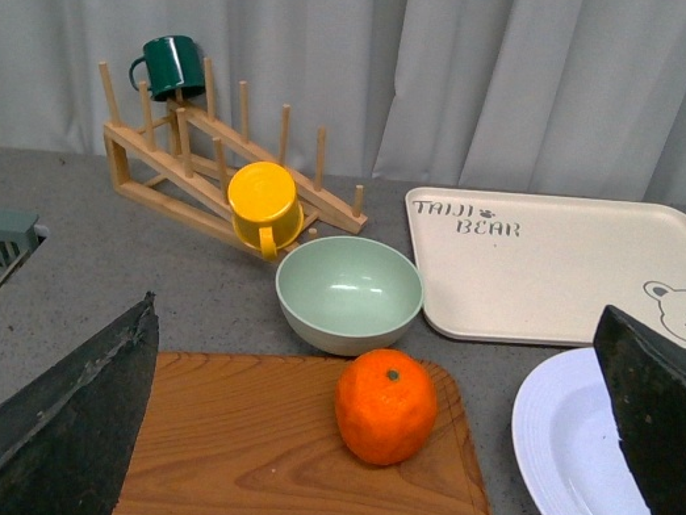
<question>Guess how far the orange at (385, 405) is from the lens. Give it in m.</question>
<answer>0.351 m</answer>
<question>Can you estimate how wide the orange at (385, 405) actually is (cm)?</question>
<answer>7.3 cm</answer>
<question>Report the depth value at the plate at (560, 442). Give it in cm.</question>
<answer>39.8 cm</answer>
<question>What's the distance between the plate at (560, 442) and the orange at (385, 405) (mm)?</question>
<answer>154 mm</answer>
